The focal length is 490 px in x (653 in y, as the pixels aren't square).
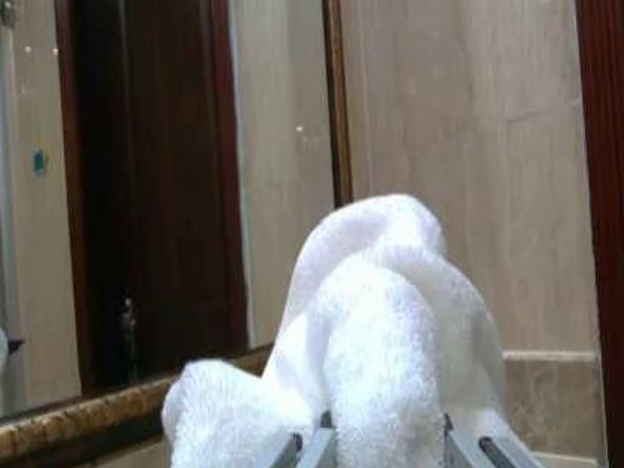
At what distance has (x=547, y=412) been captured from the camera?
71.2 centimetres

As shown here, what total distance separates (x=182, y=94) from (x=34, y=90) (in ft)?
2.197

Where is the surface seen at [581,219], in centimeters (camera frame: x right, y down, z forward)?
(41.0, -1.7, 70.4)

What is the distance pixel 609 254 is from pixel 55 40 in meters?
1.664

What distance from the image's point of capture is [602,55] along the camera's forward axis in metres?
0.667

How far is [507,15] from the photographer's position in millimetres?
788

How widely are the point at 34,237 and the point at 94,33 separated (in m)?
0.557

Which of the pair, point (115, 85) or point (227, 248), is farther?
point (115, 85)

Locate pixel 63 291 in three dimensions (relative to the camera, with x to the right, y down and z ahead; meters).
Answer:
(-0.805, 0.143, 1.667)

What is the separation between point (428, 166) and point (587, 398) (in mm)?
390

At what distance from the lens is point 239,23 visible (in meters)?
1.171

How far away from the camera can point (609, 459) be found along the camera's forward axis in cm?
65.0

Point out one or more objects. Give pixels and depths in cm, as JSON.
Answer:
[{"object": "towel", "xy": [383, 336], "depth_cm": 20.4}]

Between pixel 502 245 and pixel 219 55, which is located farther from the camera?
pixel 219 55

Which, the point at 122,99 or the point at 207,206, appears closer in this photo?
the point at 207,206

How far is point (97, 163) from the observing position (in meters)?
1.584

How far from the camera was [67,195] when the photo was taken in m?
1.563

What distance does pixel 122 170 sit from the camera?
159.1 centimetres
